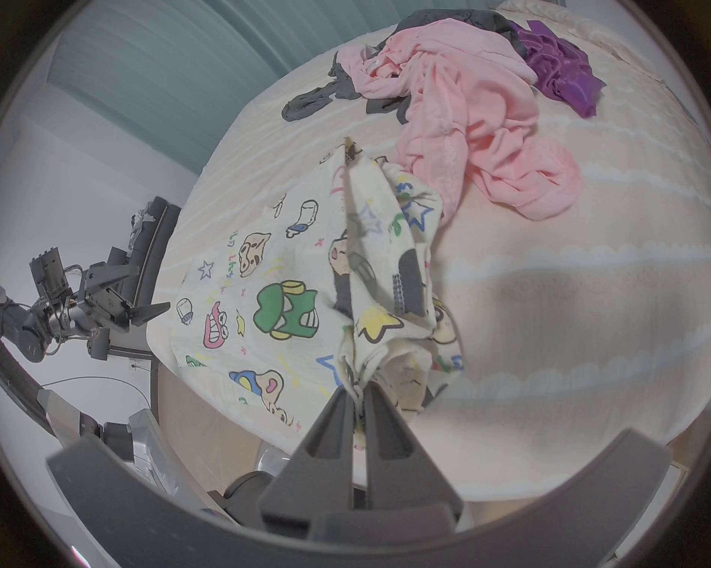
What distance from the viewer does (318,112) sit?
0.298 meters

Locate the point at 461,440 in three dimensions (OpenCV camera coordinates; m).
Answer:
(0.066, 0.096, 0.091)

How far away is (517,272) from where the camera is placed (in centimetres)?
10.4

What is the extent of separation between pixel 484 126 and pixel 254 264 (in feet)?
0.678

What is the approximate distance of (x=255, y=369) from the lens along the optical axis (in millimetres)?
123

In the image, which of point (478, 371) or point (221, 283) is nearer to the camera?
point (478, 371)

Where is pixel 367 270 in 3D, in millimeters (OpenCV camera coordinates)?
(7, -7, 104)

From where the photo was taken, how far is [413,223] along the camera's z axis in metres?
0.112

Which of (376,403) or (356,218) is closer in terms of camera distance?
(376,403)

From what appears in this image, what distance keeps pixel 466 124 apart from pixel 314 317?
0.162 meters

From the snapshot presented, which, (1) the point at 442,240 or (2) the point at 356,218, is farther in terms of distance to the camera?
(1) the point at 442,240

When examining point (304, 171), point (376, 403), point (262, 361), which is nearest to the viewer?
point (376, 403)

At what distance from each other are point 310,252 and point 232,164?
0.541 meters

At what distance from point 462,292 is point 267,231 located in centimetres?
15.9

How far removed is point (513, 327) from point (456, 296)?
1.63 inches

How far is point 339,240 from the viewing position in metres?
0.106

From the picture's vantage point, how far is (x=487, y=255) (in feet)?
0.381

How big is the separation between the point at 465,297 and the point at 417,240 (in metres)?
0.049

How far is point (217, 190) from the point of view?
1.360ft

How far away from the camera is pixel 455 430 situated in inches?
3.71

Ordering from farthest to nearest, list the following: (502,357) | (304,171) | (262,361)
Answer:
(304,171)
(262,361)
(502,357)

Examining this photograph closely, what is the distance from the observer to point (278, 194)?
25.3cm

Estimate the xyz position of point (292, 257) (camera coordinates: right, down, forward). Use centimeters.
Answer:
(-4.3, -1.8, 12.8)
